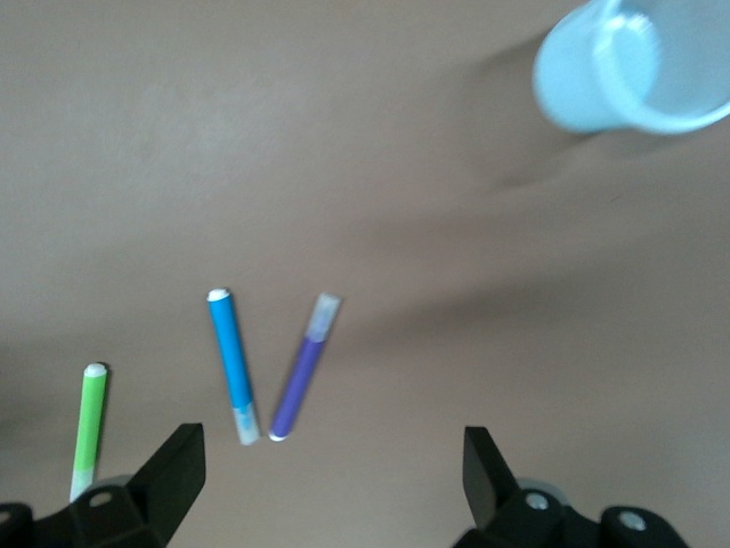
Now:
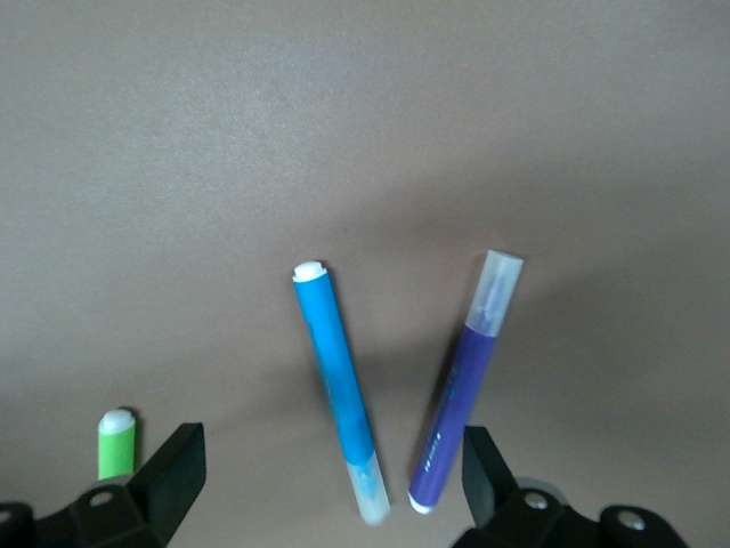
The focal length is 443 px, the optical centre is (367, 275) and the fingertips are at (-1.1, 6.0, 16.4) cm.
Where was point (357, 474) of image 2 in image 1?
[238, 413]
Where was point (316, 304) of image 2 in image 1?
[220, 315]
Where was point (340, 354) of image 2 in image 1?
[233, 346]
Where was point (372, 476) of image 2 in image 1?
[248, 416]
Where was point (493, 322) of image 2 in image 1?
[321, 333]
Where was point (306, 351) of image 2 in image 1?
[211, 334]
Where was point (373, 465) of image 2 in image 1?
[249, 409]
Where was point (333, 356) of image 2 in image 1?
[228, 345]
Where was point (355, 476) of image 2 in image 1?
[237, 415]
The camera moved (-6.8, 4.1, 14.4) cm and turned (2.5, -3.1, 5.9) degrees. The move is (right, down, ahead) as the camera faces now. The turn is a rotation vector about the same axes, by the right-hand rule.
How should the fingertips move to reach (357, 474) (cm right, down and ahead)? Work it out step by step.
In image 1: (238, 413)
Lens distortion: small
Without the rotation = (238, 413) rotated by (-2.5, 3.1, -5.9) degrees = (278, 444)
Parallax in x = 278 − 357 = -79 px
Pixels from centre = 278 − 367 = -89 px
Depth = (focal length × move right − pixels from centre × move ahead) ÷ parallax = (443 × (-6.8) − (-89) × 14.4) ÷ (-79) = (-3012.4 − (-1281.6)) ÷ (-79) = -1730.8 ÷ (-79) = 21.9 cm
Right of the camera = (x − centre x) × depth ÷ focal length = (357 − 367) × 21.9 ÷ 443 = -0.5 cm
Down from the camera = (y − centre y) × depth ÷ focal length = (474 − 275) × 21.9 ÷ 443 = 9.8 cm
Offset = (right, down, depth) − fingertips = (-0.5, 9.8, 21.9) − (-1.1, 6.0, 16.4) = (0.6, 3.8, 5.5) cm
Between the fingers? no
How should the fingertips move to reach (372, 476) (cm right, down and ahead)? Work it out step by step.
In image 1: (248, 416)
Lens distortion: small
Without the rotation = (248, 416) rotated by (-2.5, 3.1, -5.9) degrees = (288, 446)
Parallax in x = 288 − 372 = -84 px
Pixels from centre = 288 − 367 = -79 px
Depth = (focal length × move right − pixels from centre × move ahead) ÷ parallax = (443 × (-6.8) − (-79) × 14.4) ÷ (-84) = (-3012.4 − (-1137.6)) ÷ (-84) = -1874.8 ÷ (-84) = 22.3 cm
Right of the camera = (x − centre x) × depth ÷ focal length = (372 − 367) × 22.3 ÷ 443 = 0.3 cm
Down from the camera = (y − centre y) × depth ÷ focal length = (476 − 275) × 22.3 ÷ 443 = 10.1 cm
Offset = (right, down, depth) − fingertips = (0.3, 10.1, 22.3) − (-1.1, 6.0, 16.4) = (1.4, 4.1, 5.9) cm
Between the fingers? no
